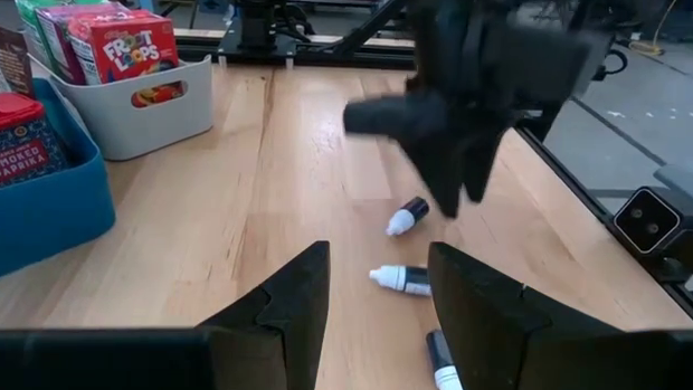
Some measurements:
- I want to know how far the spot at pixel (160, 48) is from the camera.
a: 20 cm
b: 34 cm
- b
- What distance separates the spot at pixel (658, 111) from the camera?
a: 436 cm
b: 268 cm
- b
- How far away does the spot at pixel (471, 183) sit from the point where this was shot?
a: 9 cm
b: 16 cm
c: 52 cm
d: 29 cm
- d
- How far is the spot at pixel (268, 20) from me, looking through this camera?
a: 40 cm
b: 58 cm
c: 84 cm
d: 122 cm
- b
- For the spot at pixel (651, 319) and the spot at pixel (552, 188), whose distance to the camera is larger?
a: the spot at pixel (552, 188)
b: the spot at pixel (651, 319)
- a
